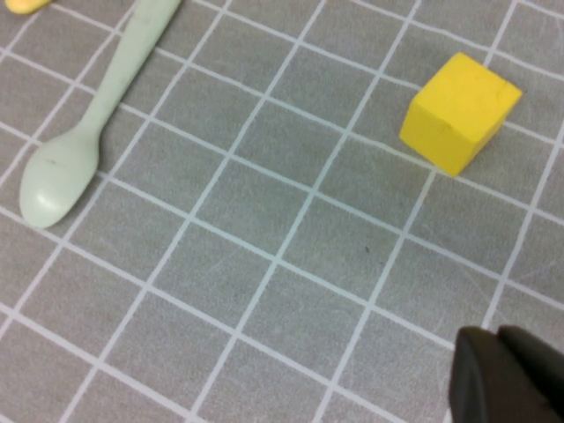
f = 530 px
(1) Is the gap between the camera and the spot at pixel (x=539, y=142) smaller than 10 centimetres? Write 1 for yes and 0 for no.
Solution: 0
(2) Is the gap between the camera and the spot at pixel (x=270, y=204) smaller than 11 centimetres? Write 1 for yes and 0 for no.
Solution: 0
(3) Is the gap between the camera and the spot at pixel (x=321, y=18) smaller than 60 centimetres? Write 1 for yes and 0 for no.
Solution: 1
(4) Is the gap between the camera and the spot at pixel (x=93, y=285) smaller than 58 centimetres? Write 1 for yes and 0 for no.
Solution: 1
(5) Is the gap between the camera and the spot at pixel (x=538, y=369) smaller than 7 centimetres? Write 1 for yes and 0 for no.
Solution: 0
